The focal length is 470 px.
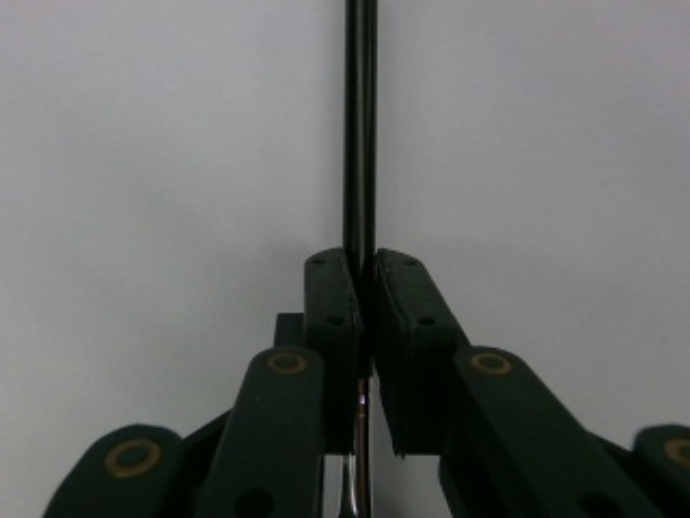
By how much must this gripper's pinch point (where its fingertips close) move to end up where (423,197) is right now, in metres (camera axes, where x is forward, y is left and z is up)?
(0.006, -0.017, 0.022)

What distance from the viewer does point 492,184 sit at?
0.120 meters

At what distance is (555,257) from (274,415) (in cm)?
9.0

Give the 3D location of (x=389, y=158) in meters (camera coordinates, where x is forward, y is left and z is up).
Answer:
(0.119, -0.011, 0.025)

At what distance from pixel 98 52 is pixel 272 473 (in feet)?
0.381

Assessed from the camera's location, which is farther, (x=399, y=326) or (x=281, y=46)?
(x=281, y=46)

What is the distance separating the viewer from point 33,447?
0.115 metres

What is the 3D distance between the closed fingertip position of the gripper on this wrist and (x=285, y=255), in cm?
1.9

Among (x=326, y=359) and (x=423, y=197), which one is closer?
(x=326, y=359)

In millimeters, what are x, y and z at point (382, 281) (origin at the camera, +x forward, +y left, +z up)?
(86, -7, -4)

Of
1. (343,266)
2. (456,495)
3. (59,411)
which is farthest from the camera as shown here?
(59,411)

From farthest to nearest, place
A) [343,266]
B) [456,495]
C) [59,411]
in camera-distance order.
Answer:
[59,411] > [343,266] > [456,495]

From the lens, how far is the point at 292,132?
0.118 meters

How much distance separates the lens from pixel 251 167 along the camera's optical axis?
0.118m

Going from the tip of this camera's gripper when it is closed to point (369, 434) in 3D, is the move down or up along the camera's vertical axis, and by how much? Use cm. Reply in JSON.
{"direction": "down", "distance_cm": 2.8}

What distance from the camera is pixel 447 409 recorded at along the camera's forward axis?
7.2 cm

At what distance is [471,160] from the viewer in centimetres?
11.9

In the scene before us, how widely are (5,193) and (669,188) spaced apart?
0.169 meters

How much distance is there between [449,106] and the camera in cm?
11.9

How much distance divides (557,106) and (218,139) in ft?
0.281

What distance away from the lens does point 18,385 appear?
0.379ft

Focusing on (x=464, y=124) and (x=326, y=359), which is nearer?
(x=326, y=359)

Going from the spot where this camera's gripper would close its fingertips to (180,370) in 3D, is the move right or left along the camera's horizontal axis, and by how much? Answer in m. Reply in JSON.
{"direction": "left", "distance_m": 0.044}

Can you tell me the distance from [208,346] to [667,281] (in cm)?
11.6

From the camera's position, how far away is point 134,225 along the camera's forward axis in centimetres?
11.7

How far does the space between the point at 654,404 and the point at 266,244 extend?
105mm

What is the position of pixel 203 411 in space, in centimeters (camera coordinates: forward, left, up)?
(11.7, 3.6, -3.9)
